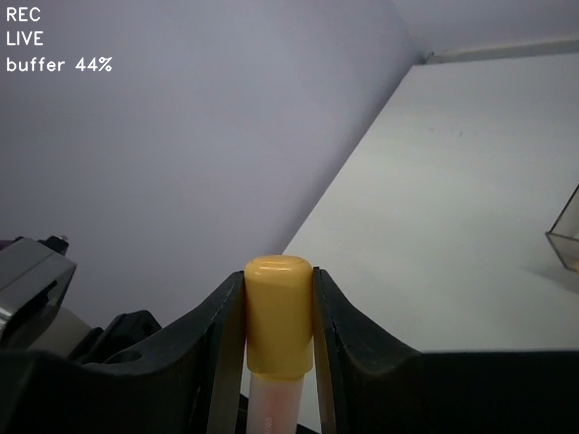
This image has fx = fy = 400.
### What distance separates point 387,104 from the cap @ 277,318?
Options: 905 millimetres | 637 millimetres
637 millimetres

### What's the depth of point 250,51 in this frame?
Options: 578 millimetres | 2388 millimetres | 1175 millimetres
578 millimetres

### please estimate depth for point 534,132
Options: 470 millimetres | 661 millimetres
470 millimetres

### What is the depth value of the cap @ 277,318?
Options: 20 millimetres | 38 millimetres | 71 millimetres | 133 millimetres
133 millimetres

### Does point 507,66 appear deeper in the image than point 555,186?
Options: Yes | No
Yes

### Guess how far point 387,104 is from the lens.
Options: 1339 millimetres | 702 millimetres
702 millimetres

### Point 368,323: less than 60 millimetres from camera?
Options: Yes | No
No

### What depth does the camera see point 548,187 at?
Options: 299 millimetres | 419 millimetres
419 millimetres

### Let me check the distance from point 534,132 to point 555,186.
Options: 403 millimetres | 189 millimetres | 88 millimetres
88 millimetres

